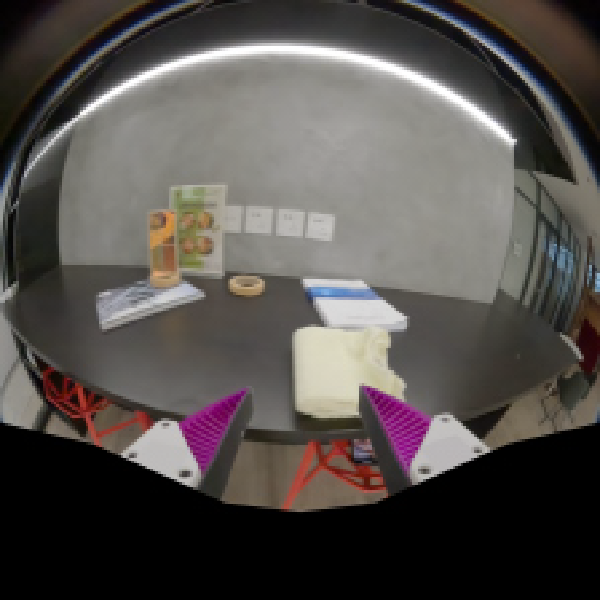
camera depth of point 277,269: 811 millimeters
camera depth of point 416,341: 515 millimeters
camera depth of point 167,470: 57 millimeters
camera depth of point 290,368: 395 millimeters
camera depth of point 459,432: 72 millimeters
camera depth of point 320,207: 732 millimeters
